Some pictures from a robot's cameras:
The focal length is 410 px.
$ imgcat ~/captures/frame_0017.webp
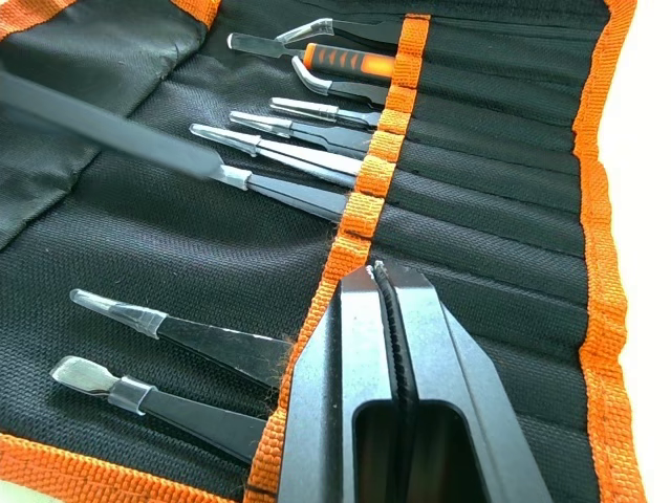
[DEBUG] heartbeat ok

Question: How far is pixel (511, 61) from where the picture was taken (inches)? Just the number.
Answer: 6

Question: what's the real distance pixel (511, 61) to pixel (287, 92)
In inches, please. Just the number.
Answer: 3

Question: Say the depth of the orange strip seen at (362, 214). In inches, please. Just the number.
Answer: 5

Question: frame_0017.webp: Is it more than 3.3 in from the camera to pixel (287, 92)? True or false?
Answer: true

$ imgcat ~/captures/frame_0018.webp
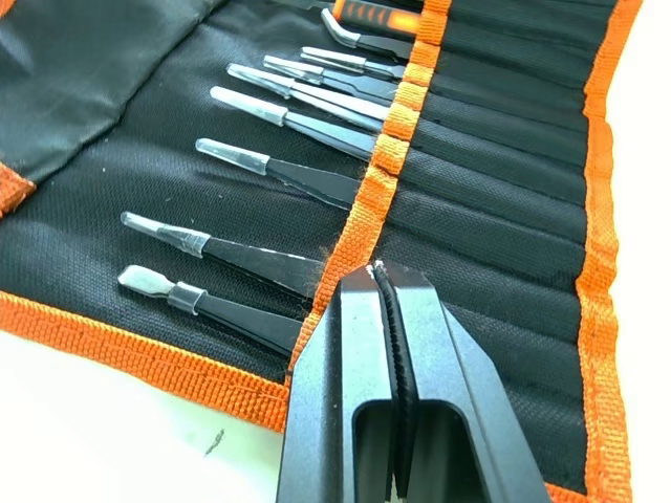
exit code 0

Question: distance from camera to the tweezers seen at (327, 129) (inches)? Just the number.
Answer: 5

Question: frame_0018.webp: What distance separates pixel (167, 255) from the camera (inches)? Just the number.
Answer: 4

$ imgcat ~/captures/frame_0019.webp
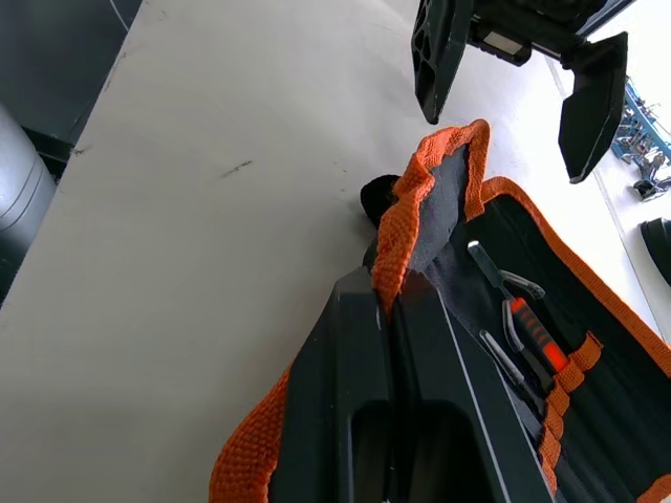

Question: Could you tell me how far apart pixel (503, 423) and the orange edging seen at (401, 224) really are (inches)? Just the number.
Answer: 2

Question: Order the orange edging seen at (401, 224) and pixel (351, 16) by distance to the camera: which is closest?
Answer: orange edging seen at (401, 224)

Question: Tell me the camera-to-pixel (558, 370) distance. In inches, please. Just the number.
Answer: 7

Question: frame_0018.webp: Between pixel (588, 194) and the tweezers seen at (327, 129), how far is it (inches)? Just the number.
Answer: 3

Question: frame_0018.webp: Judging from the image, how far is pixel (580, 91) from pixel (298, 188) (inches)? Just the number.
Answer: 4

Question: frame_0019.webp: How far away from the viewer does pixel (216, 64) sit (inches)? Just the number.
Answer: 6

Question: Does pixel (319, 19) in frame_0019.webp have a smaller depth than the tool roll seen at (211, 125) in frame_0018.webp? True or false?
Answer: false

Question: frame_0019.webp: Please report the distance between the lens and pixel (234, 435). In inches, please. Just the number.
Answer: 3

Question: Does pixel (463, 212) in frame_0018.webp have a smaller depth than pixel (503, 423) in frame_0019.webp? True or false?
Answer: false

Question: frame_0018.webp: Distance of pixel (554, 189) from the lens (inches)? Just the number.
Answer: 5

